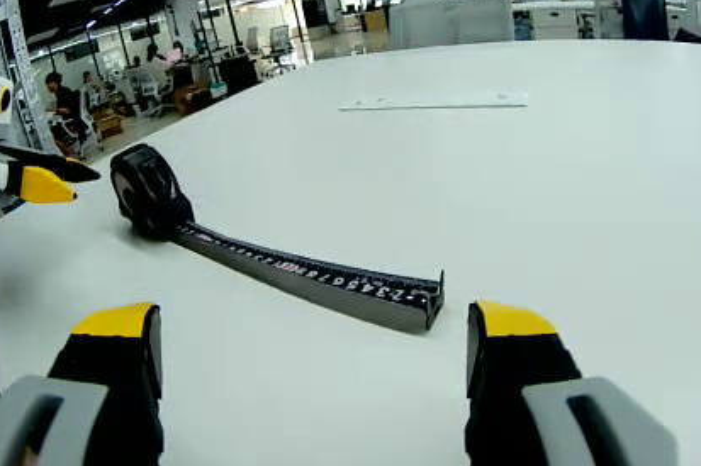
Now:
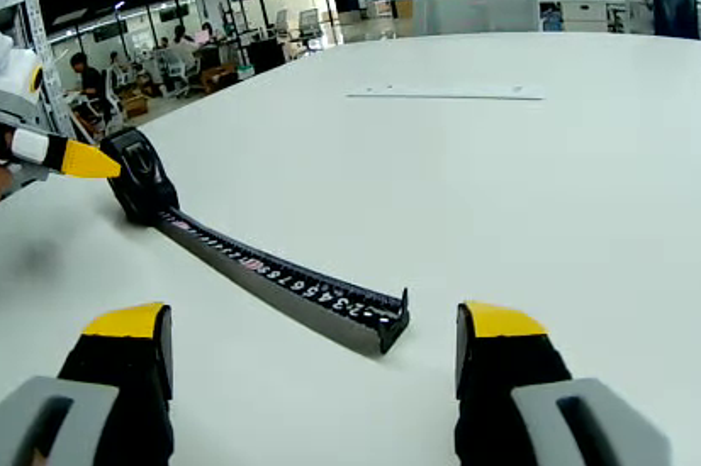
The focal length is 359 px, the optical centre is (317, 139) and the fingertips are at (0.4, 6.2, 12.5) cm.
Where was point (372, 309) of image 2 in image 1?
[413, 292]
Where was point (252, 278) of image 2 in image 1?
[290, 280]
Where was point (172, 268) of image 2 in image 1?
[195, 277]
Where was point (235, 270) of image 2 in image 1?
[270, 274]
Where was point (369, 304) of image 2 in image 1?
[409, 289]
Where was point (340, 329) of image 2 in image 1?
[384, 314]
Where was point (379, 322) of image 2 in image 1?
[422, 302]
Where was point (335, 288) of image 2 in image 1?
[374, 280]
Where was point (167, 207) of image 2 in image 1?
[184, 221]
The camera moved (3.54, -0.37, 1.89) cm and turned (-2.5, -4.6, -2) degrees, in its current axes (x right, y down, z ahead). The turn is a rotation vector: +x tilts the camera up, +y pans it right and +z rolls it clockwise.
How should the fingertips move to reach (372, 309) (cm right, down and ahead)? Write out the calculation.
Same point in image 1: (413, 292)
Lens distortion: large, but it has little effect on this depth
Corrected for the turn = (413, 292) rotated by (2.5, 4.6, 2) degrees = (437, 281)
Parallax in x = 437 - 372 = 65 px
Pixels from centre = 437 - 317 = 120 px
Depth = (focal length * move right - pixels from centre * move ahead) / parallax = (359 * 3.54 - 120 * 1.89) / 65 = (1270.86 - 226.8) / 65 = 1044.06 / 65 = 16.1 cm
Right of the camera ~ 2.7 cm
Down from the camera ~ 8.4 cm
From the fingertips = (right, down, depth) - fingertips = (2.7, 8.4, 16.1) - (0.4, 6.2, 12.5) = (2.3, 2.2, 3.6) cm
Is that point where the fingertips would close? no
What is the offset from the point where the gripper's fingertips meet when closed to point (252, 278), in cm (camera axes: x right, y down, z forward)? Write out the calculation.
Same point in image 1: (290, 280)
Lens distortion: small
Corrected for the turn = (290, 280) rotated by (2.5, 4.6, 2) degrees = (315, 261)
Parallax in x = 315 - 252 = 63 px
Pixels from centre = 315 - 317 = -2 px
Depth = (focal length * move right - pixels from centre * move ahead) / parallax = (359 * 3.54 - (-2) * 1.89) / 63 = (1270.86 - (-3.78)) / 63 = 1274.64 / 63 = 20.2 cm
Right of the camera ~ -3.9 cm
Down from the camera ~ 8.4 cm
From the fingertips = (right, down, depth) - fingertips = (-3.9, 8.4, 20.2) - (0.4, 6.2, 12.5) = (-4.3, 2.2, 7.7) cm
Is that point where the fingertips would close? no
